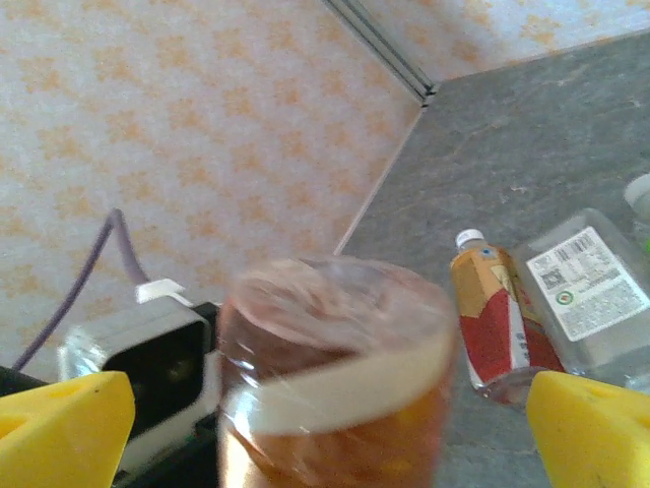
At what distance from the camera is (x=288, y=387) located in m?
0.080

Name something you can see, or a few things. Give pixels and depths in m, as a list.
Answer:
- white cap [469,238]: 0.437 m
- white label [584,290]: 0.312 m

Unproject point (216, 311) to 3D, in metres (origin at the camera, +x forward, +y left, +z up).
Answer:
(0.161, 0.046, -0.029)

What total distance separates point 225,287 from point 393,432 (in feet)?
2.298

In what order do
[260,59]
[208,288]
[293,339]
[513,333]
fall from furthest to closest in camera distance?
[208,288] > [260,59] > [513,333] > [293,339]

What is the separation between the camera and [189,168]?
676mm

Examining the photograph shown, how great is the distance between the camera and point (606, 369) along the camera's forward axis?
277mm

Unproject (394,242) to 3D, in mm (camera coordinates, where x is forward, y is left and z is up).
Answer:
(615, -101, -3)

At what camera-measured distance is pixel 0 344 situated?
612mm

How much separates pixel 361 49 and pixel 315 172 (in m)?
0.251

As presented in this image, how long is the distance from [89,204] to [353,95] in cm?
50.7

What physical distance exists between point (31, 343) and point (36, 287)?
0.093 m

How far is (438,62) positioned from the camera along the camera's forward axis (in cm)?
73.4

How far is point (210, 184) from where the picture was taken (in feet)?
2.285

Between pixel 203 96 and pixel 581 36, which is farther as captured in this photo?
pixel 203 96

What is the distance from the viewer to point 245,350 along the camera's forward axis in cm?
8.5

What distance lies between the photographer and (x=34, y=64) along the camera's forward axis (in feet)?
1.833

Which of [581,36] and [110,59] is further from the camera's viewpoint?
[110,59]
